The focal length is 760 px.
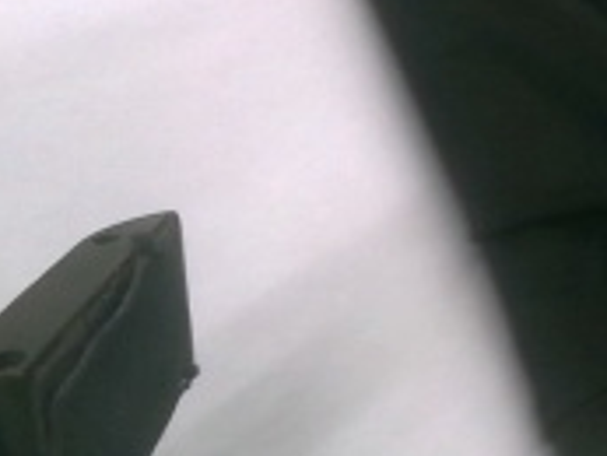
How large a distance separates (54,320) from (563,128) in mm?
144

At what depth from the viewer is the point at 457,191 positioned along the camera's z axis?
174 mm

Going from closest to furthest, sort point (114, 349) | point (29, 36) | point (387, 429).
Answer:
point (114, 349) < point (387, 429) < point (29, 36)

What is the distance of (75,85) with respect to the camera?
0.572 feet

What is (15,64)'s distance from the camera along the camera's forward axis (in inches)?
6.87

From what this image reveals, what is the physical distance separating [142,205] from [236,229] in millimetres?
20

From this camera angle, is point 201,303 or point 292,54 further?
point 292,54

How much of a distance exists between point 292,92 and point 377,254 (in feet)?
0.151

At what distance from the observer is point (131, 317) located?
86 mm

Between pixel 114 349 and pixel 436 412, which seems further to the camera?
pixel 436 412

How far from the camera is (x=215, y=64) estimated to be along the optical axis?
184 millimetres

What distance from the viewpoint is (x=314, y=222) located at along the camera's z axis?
0.547 ft

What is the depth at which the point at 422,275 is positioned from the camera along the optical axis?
0.164m

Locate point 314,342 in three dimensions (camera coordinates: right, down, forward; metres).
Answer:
(0.003, 0.023, 0.153)

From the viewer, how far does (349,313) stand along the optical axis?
0.517 ft

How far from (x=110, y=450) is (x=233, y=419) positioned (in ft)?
0.210

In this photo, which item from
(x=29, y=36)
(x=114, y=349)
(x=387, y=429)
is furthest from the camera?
(x=29, y=36)

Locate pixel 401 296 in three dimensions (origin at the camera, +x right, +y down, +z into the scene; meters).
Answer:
(0.021, 0.015, 0.161)

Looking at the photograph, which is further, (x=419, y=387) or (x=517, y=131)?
(x=517, y=131)

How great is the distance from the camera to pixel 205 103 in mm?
178

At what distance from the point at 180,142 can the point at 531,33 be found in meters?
0.097

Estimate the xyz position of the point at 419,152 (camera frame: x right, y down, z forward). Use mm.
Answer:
(28, -18, 181)
